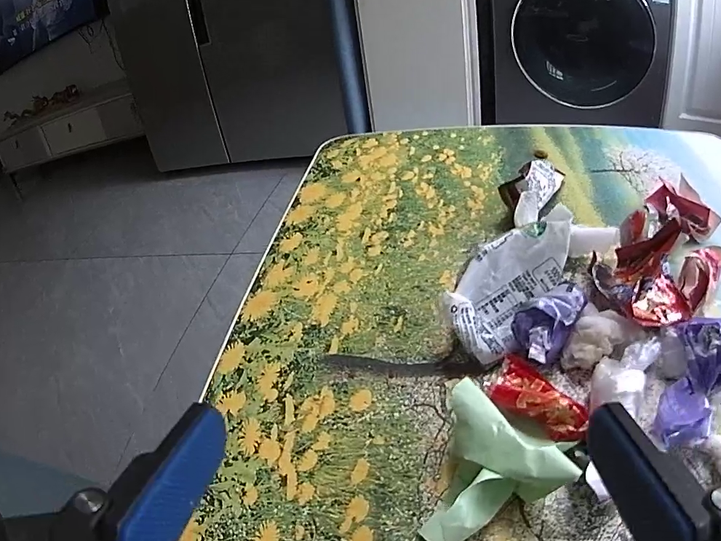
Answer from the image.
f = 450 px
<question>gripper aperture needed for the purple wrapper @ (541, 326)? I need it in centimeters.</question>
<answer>3.4</answer>
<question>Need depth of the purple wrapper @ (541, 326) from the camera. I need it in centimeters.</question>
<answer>26.2</answer>
